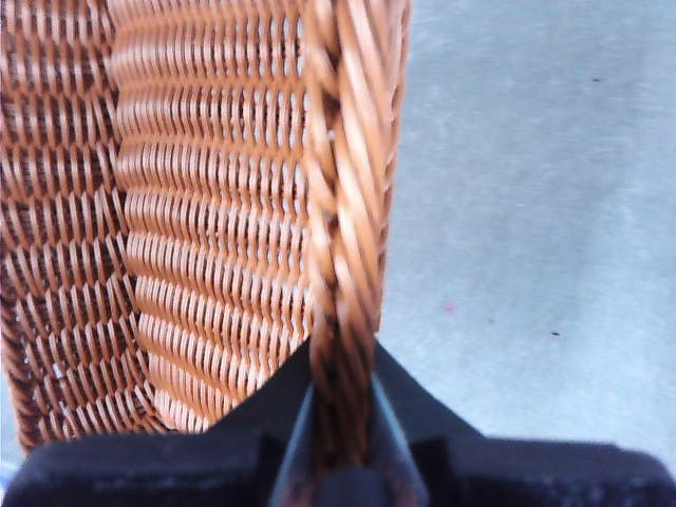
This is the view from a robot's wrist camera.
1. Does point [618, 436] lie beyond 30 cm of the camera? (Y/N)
Y
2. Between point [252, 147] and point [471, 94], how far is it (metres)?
0.35 m
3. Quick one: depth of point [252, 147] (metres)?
0.19 m
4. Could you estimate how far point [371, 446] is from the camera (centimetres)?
9 cm
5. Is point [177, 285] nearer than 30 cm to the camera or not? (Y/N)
Y
